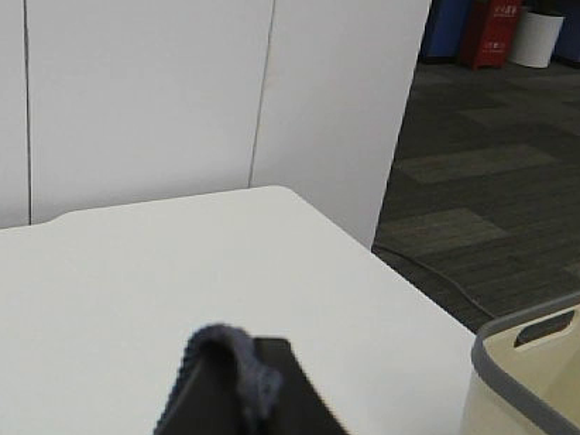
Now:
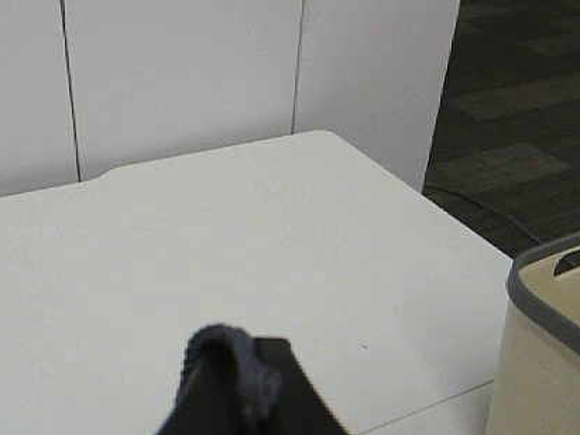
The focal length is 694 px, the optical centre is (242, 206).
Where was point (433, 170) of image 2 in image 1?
[379, 230]
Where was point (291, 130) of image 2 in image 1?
[248, 184]
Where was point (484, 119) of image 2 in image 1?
[427, 183]
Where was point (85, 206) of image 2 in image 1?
[35, 251]
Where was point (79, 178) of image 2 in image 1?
[30, 221]
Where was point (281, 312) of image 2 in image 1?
hidden
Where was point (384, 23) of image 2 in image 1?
[343, 86]
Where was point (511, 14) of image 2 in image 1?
[453, 85]
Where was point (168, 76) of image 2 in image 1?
[129, 124]
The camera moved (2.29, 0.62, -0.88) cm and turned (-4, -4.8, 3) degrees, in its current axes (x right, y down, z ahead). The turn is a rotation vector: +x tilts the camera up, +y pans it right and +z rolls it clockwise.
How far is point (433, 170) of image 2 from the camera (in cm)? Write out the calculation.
Match in image 1: (379, 230)
Lens distortion: small
With the camera's turn undone = (379, 230) rotated by (4, 4.8, -3) degrees = (440, 173)
Disparity in x = 440 - 433 = 7 px, too small to triangulate
Estimated depth ≈ 273.4 cm
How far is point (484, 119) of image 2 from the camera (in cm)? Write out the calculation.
Match in image 1: (427, 183)
Lens distortion: small
With the camera's turn undone = (427, 183) rotated by (4, 4.8, -3) degrees = (489, 121)
Disparity in x = 489 - 484 = 5 px, too small to triangulate
Estimated depth ≈ 316.0 cm
